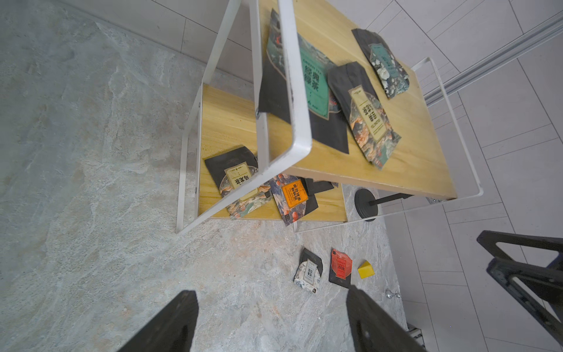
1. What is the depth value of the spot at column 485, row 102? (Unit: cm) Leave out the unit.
59.1
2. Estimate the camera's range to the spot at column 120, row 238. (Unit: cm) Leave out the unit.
32.3
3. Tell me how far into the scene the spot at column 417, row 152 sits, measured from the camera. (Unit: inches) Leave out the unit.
8.7
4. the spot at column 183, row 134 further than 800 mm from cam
no
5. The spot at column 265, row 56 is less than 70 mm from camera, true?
no
